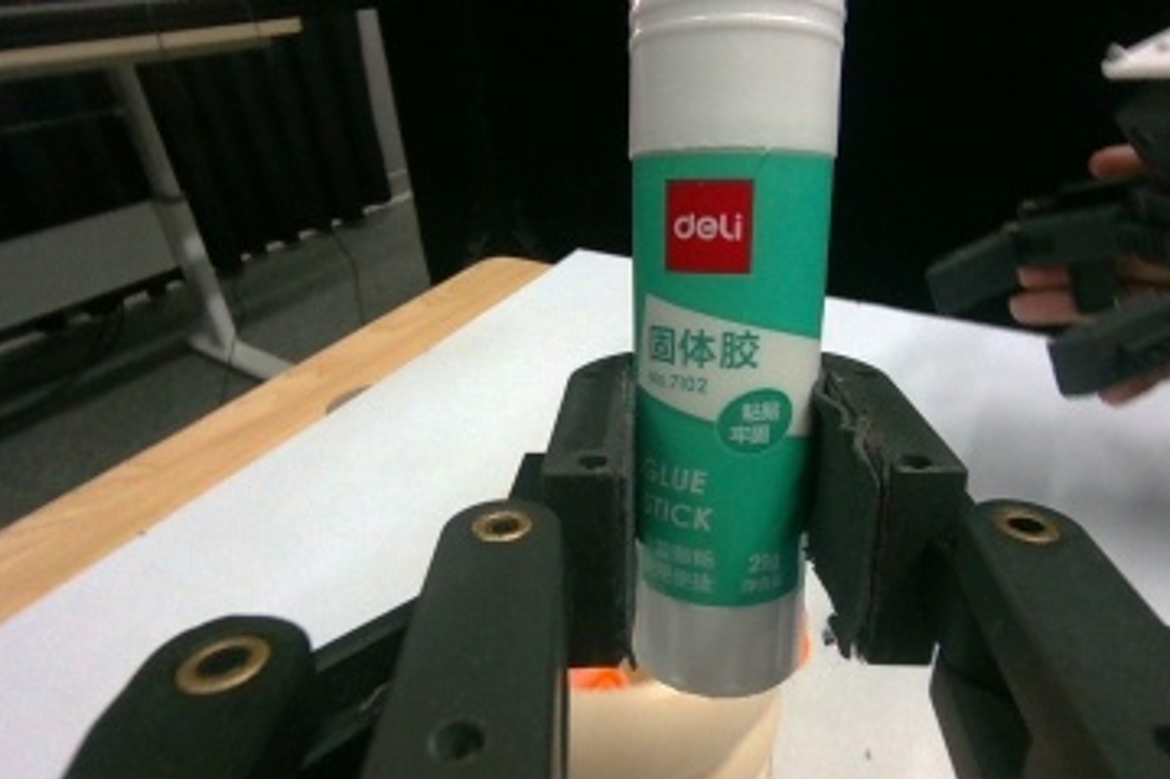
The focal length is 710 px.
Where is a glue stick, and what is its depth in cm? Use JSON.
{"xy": [734, 57], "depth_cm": 7.8}
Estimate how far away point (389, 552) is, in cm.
33.2
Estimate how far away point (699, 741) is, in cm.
16.4
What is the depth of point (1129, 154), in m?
0.316
